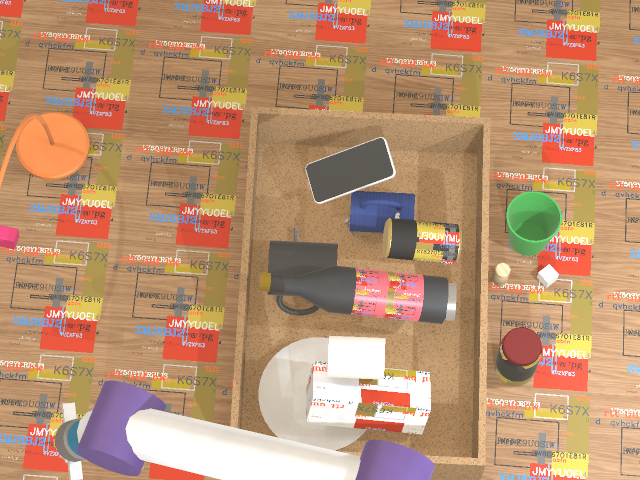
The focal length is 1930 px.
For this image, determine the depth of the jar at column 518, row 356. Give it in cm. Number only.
307
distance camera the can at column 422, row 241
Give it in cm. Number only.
314
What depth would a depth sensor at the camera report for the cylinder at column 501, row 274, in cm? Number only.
320
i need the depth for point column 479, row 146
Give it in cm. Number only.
328
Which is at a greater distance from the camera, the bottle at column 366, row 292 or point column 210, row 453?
bottle at column 366, row 292
